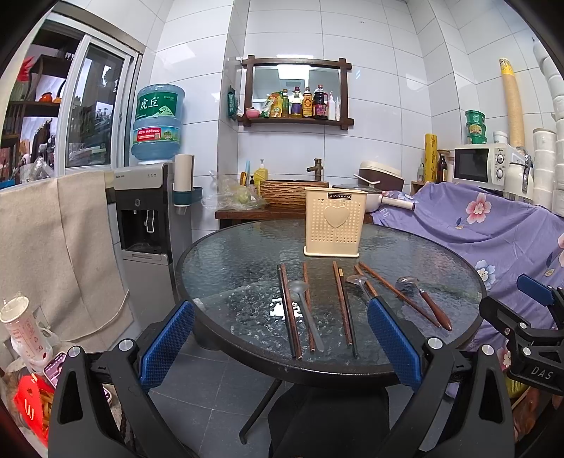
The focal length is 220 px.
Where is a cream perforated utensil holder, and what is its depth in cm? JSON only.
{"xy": [333, 212], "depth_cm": 46.7}
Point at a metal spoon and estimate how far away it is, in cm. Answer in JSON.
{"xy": [298, 286], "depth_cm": 34.3}
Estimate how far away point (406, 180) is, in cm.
139.0
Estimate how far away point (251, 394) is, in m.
0.759
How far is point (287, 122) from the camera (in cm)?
132.0
